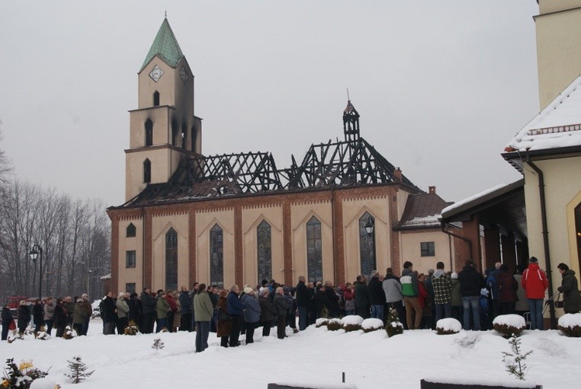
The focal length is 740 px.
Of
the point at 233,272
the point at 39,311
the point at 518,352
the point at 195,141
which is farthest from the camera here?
the point at 195,141

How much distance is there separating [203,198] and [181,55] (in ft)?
41.1

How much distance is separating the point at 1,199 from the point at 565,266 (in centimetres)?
3424

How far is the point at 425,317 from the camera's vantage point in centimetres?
1840

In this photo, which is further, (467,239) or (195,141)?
(195,141)

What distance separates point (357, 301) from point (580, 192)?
6.77m

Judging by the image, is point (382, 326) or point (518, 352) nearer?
point (518, 352)

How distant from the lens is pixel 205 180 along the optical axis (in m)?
49.6

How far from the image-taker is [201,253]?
46311mm

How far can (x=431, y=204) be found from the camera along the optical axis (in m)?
42.6

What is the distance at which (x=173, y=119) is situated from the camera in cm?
5144

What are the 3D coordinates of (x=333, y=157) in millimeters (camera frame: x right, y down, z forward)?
(2637, -2287, 45439)

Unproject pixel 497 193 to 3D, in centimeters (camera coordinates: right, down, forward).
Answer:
(514, -2, 1842)

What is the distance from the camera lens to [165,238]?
47.7 m

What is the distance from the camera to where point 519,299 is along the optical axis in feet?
54.4

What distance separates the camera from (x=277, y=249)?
44.1m

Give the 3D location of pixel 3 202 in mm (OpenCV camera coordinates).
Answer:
(-16849, 448, 43562)

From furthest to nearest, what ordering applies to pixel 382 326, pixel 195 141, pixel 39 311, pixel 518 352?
pixel 195 141
pixel 39 311
pixel 382 326
pixel 518 352

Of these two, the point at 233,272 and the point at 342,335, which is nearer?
the point at 342,335

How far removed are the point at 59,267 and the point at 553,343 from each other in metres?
70.9

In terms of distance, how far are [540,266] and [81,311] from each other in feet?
46.9

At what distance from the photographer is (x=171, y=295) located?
24.4m

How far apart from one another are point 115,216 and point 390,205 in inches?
744
